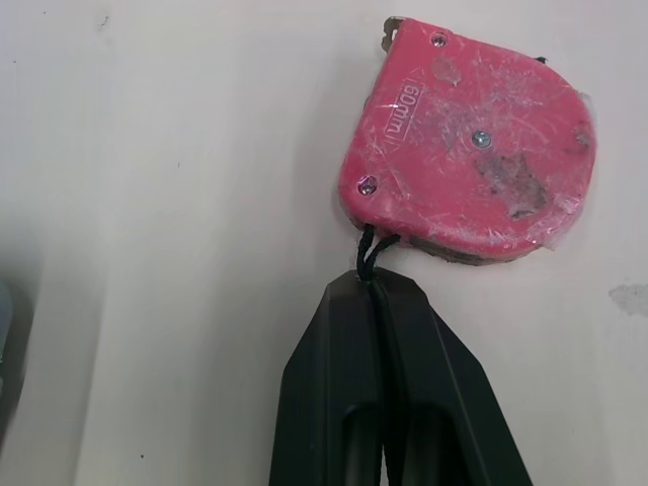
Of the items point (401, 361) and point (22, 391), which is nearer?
point (401, 361)

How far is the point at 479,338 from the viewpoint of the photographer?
0.310 feet

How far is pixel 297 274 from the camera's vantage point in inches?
3.90

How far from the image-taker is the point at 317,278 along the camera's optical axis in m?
0.10

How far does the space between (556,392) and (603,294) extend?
1.07 inches

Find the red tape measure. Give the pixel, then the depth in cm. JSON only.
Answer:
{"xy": [476, 153], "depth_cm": 9.5}

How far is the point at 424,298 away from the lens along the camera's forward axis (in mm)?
80

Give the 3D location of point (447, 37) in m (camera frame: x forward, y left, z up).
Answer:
(0.102, -0.031, 0.053)

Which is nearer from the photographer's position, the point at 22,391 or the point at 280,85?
the point at 22,391

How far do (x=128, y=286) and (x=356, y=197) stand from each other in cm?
6.2

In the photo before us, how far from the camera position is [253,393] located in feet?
0.30

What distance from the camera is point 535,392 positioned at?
9.1cm

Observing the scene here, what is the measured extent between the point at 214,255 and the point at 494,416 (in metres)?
0.07

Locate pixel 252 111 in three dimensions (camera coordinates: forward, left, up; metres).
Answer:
(0.113, 0.022, 0.038)

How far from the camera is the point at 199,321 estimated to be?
0.317 feet

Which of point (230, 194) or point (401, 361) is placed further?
point (230, 194)

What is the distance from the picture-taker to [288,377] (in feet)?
0.21

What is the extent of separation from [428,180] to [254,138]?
0.05 metres
